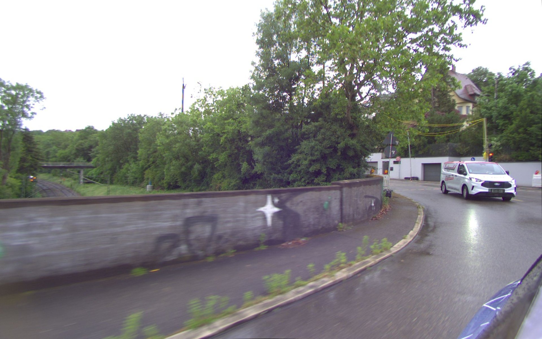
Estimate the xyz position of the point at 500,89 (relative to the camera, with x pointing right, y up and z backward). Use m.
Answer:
(23.81, 7.58, -28.64)

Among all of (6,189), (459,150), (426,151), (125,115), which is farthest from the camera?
(125,115)

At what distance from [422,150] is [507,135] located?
28.1ft

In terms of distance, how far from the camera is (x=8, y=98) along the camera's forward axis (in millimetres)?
41924

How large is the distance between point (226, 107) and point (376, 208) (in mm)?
22108

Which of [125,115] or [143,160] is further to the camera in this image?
[125,115]

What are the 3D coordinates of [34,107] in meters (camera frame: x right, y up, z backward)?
(-38.54, 9.31, -46.44)

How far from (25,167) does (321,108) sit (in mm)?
79474

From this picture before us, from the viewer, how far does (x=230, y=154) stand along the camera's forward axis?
29886 mm

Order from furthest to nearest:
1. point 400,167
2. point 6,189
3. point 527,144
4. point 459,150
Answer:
1. point 6,189
2. point 400,167
3. point 459,150
4. point 527,144

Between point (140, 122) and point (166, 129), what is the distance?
3591 centimetres

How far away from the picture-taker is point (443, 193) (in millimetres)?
16425

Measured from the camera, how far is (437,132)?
33.4 m

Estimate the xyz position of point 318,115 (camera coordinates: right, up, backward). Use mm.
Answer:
(3443, 3286, -18797)

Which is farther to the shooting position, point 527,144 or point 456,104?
point 456,104

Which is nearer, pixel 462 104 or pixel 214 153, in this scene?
pixel 214 153

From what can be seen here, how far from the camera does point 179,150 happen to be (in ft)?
120

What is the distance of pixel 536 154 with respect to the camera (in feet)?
78.0

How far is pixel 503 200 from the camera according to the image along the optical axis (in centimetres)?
1338

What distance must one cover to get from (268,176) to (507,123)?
2389 centimetres

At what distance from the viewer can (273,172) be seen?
19.7 m

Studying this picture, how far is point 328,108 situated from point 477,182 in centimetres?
871

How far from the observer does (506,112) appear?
88.8 ft
